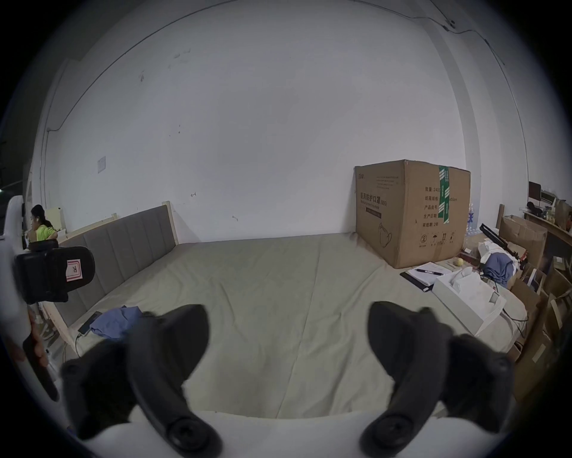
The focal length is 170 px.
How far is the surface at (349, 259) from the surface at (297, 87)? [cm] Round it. Approx. 123 cm
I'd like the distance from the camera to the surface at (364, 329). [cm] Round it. Approx. 40 cm
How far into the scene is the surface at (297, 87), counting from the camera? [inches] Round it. Approx. 38 in
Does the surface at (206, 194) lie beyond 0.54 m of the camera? Yes
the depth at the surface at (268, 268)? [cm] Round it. Approx. 81 cm
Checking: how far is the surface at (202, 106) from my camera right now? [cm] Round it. Approx. 100 cm
